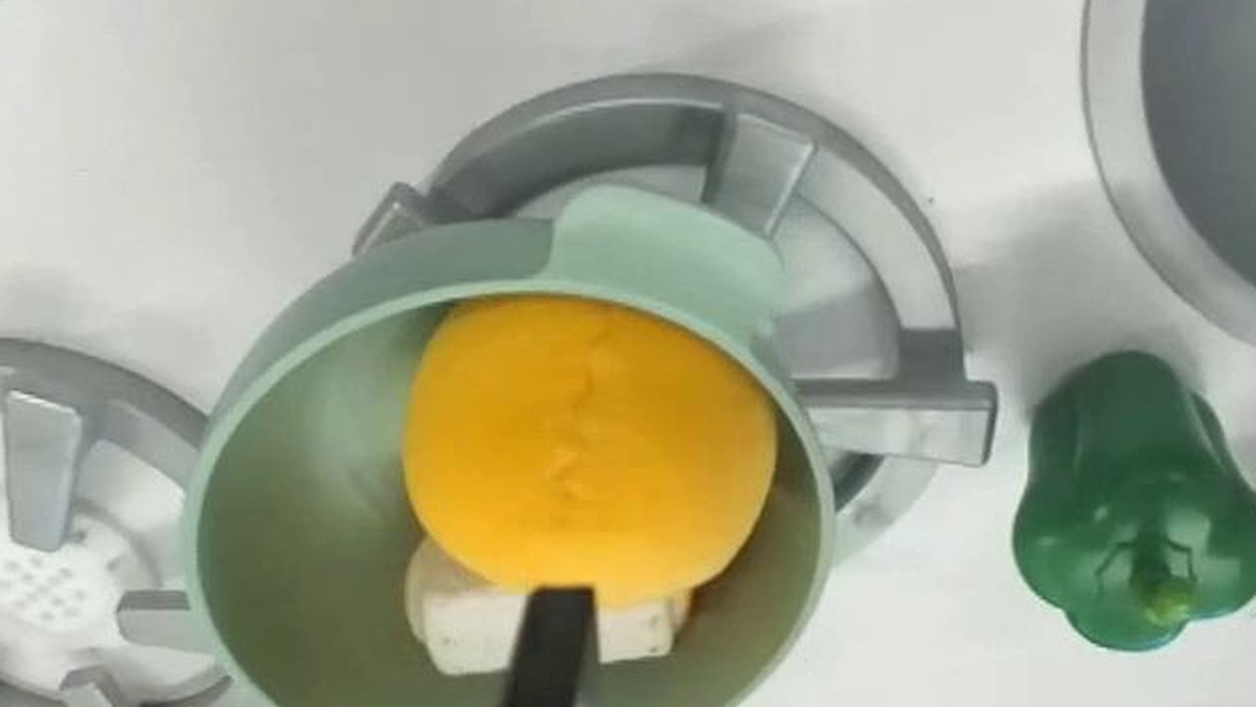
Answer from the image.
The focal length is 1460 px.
### Is the gripper opening of 3 centimetres too narrow to fit around the green toy pepper? Return JSON.
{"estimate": true}

### Moving the pale green bowl at 303,530 toward the green toy pepper: is that a move to the left or to the right in this view? Return JSON.
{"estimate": "right"}

